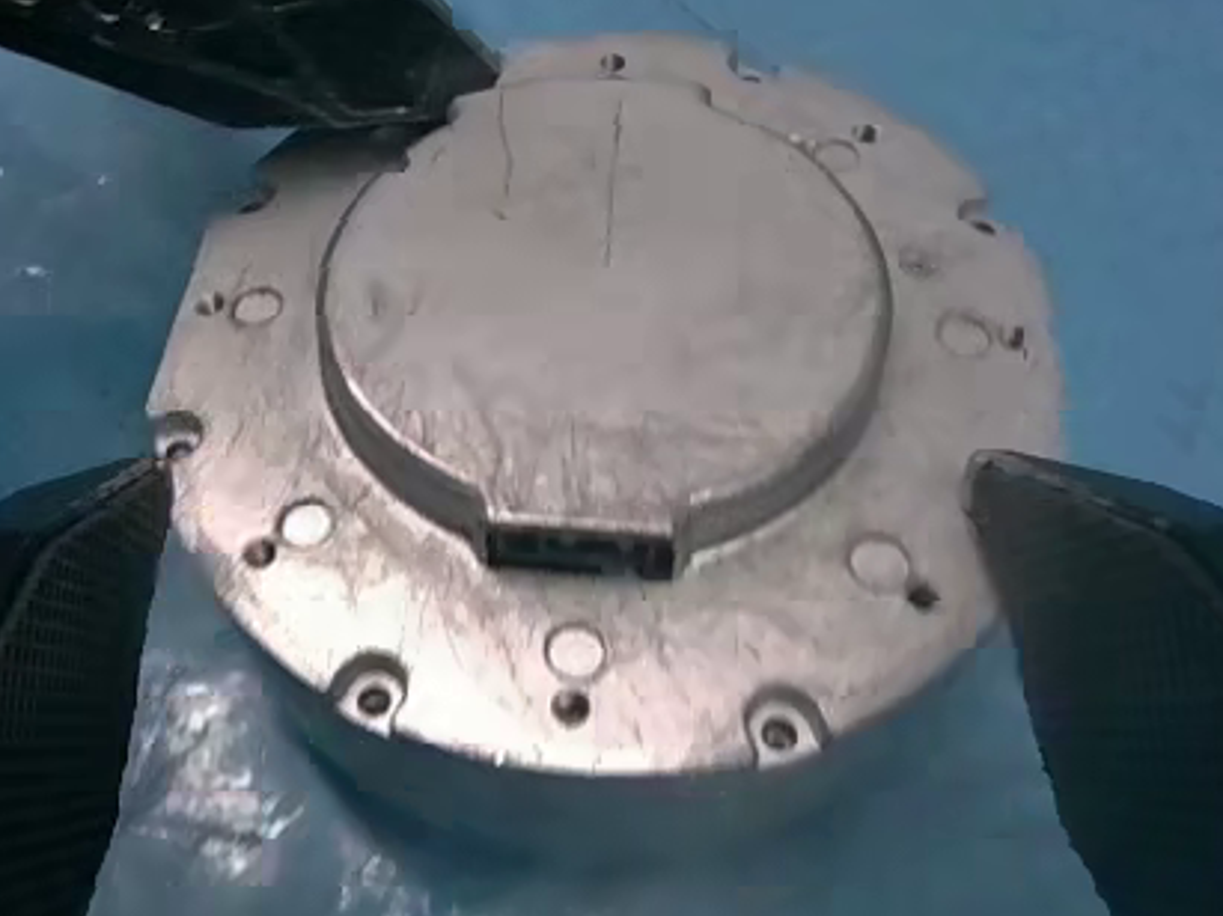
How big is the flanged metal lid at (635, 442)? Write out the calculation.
Real size ≈ 7.5 cm
Edge pixels: (427, 134), (841, 748)
Apparent size = √((841 − 427)² + (748 − 134)²) = 741 px
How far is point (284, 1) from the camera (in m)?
0.12
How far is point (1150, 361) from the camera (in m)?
0.16
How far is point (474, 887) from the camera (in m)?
0.13
